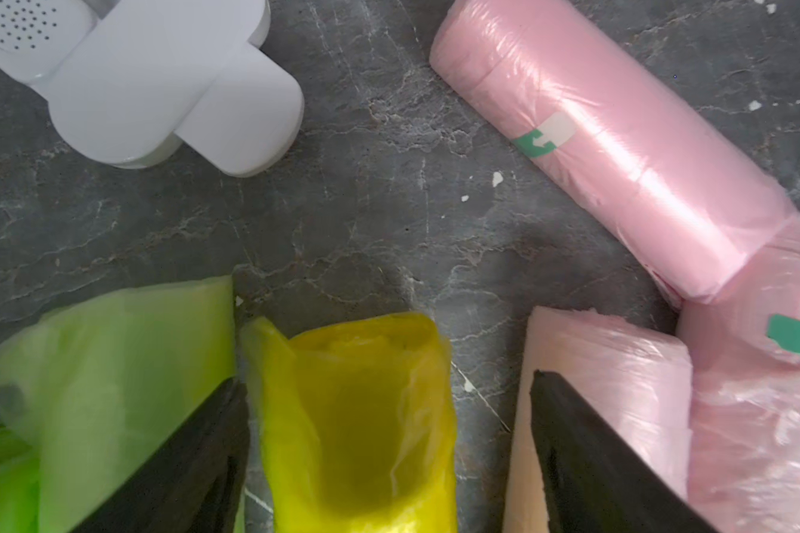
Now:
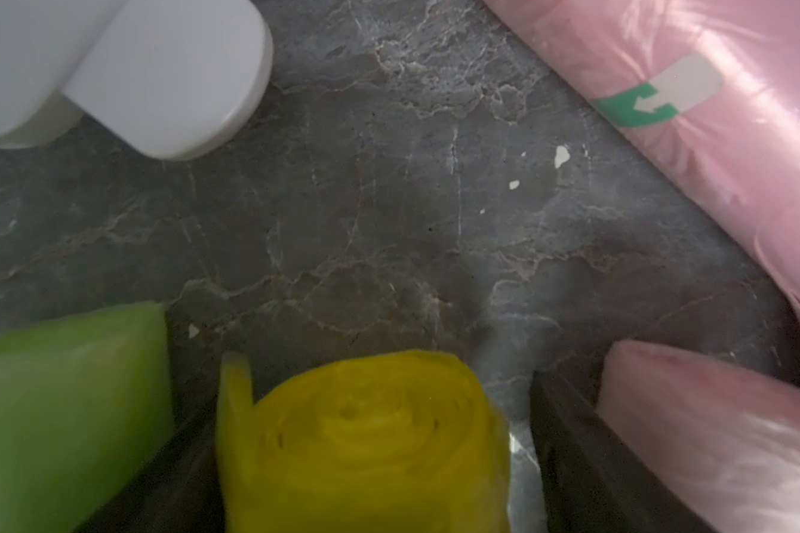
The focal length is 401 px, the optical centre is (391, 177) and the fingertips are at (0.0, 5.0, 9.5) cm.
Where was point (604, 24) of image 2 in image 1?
[507, 94]
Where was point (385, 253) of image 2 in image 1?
[376, 245]
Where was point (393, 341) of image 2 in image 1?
[381, 308]
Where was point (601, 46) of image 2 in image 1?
[507, 107]
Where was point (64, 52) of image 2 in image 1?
[178, 108]
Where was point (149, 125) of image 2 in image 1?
[228, 153]
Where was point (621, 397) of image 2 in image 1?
[534, 335]
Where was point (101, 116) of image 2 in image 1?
[197, 147]
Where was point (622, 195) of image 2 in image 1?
[540, 206]
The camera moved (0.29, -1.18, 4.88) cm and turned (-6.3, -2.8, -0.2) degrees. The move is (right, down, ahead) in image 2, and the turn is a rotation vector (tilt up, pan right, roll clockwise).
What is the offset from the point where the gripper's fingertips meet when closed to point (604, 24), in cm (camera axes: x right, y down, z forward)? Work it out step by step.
Match in image 1: (507, 94)
Lens distortion: small
With the camera's turn undone = (507, 94) rotated by (6.3, 2.8, 0.2) degrees = (533, 45)
Parallax in x = 533 - 604 = -71 px
Pixels from centre = 533 - 391 = 142 px
Depth = (focal length × move right - pixels from centre × move ahead) / parallax = (401 × 0.29 - 142 × 4.88) / (-71) = (116.29 - 692.96) / (-71) = -576.67 / (-71) = 8.1 cm
Right of the camera ≈ 4.3 cm
Down from the camera ≈ -2.9 cm
From the fingertips = (right, down, depth) - fingertips = (4.3, -2.9, 8.1) - (0.0, 5.0, 9.5) = (4.3, -7.9, -1.4) cm
Is that point where the fingertips would close? no
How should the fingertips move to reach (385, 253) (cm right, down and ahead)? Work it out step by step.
Match in image 1: (376, 245)
Lens distortion: small
With the camera's turn undone = (376, 245) rotated by (6.3, 2.8, 0.2) degrees = (396, 200)
Parallax in y = 200 - 253 = -53 px
Pixels from centre = 200 - 177 = 23 px
Depth = (focal length × move down - pixels from centre × move ahead) / parallax = (401 × (-1.18) - 23 × 4.88) / (-53) = (-473.18 - 112.24) / (-53) = -585.42 / (-53) = 11.0 cm
Right of the camera = (x - centre x) × depth / focal length = (385 - 391) × 11.0 / 401 = -0.2 cm
Down from the camera = (y - centre y) × depth / focal length = (253 - 177) × 11.0 / 401 = 2.1 cm
From the fingertips = (right, down, depth) - fingertips = (-0.2, 2.1, 11.0) - (0.0, 5.0, 9.5) = (-0.2, -2.9, 1.5) cm
Is that point where the fingertips would close? no
